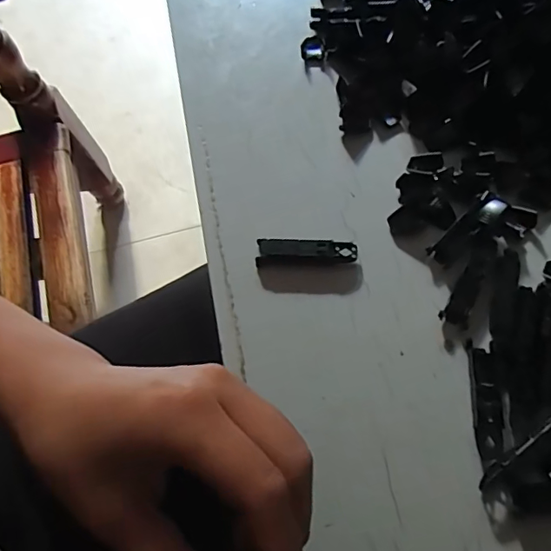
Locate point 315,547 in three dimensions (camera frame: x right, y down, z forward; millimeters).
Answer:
(22, 142, 272)

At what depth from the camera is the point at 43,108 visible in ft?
2.329

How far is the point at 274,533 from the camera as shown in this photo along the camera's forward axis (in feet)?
0.554

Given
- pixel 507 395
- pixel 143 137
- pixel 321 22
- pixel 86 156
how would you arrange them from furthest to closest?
pixel 143 137, pixel 86 156, pixel 321 22, pixel 507 395

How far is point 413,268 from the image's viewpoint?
0.322 metres

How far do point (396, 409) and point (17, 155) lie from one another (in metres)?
0.646

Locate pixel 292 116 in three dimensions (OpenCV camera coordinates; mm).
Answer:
(14, -119, 372)

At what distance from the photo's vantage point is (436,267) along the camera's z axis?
32.0cm

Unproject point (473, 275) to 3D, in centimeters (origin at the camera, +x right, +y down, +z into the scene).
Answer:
(12.4, 0.0, 30.7)

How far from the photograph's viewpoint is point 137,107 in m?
1.168

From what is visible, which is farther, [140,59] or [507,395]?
[140,59]

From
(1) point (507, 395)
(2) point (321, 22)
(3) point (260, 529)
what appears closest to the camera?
(3) point (260, 529)

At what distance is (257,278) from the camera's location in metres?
0.329

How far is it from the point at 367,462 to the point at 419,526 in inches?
1.61

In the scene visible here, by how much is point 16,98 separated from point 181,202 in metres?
0.384

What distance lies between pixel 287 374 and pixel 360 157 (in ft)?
0.528

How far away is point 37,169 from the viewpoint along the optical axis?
69.2 centimetres

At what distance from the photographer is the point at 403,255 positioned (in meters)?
0.326

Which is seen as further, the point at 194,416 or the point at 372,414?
the point at 372,414

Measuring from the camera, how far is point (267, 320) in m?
0.322

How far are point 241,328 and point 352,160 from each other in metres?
0.143

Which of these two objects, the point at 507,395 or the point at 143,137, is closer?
the point at 507,395

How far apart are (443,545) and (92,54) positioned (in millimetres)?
1272
